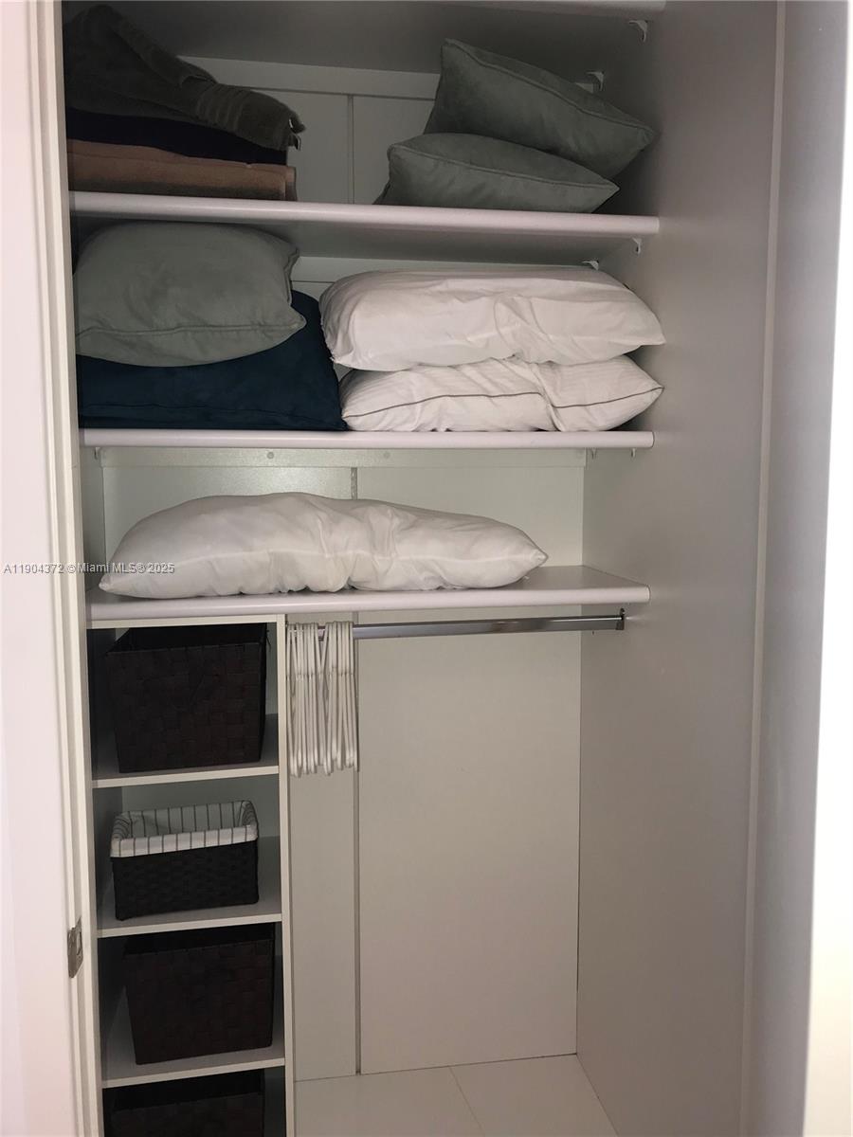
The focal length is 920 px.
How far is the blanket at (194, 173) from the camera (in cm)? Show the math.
Endpoints: (67, 166), (294, 178)
Physical size ≈ 42.8 cm
Size in the image = √((294 - 67)² + (178 - 166)²) = 227 px
Distance from the camera = focal length × physical size / size in the image = 920 × 42.8 / 227 = 173.5 cm
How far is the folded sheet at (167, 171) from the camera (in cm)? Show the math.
Endpoints: (67, 165), (295, 179)
Physical size ≈ 43.0 cm
Size in the image = √((295 - 67)² + (179 - 165)²) = 228 px
Distance from the camera = focal length × physical size / size in the image = 920 × 43.0 / 228 = 173.5 cm
